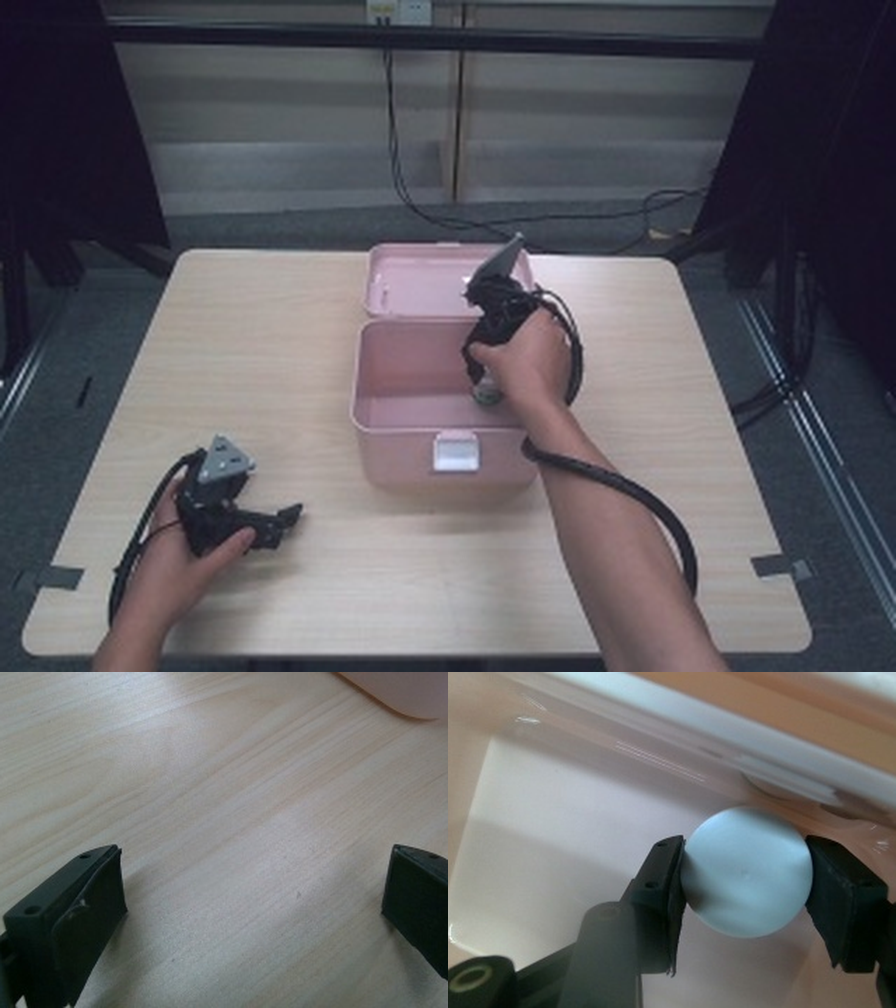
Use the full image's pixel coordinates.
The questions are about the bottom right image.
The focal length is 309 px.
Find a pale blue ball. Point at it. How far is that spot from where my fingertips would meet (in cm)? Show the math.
Where the fingertips would meet: at (741, 860), depth ≈ 11.2 cm
Pale blue ball: at (746, 871), depth ≈ 8.7 cm
Ahead = object depth - fingertip depth = 8.7 - 11.2 = -2.5 cm
Right of the fingertips ≈ 0.0 cm
Down from the fingertips ≈ 0.2 cm
Total distance = sqrt(ahead^2 + right^2 + down^2) = sqrt((-2.5)^2 + 0.0^2 + 0.2^2) = 2.5 cm
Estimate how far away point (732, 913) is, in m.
0.088
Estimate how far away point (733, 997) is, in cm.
17.6
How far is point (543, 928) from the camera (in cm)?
17.8
